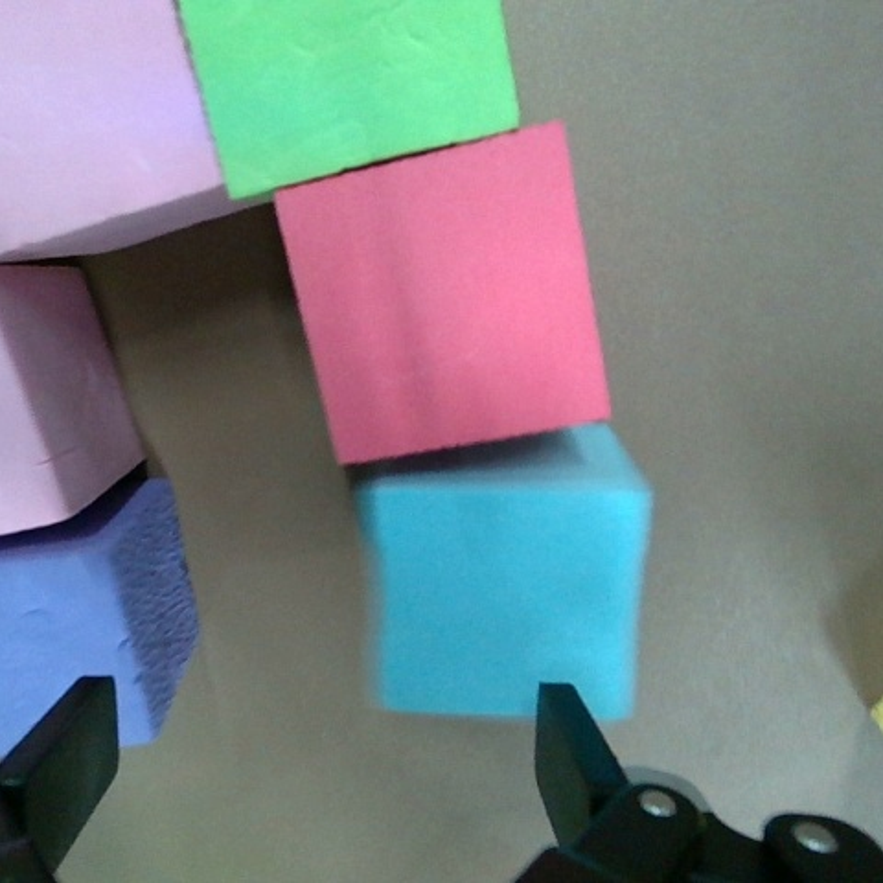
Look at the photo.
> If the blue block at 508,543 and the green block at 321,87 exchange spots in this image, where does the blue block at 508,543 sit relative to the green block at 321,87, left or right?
left
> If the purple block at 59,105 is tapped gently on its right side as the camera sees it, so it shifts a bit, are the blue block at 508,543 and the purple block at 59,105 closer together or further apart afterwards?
further apart
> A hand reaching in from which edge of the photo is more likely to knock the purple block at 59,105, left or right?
left
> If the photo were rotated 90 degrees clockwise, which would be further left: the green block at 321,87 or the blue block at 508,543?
the blue block
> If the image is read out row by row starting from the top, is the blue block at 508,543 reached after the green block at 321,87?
yes
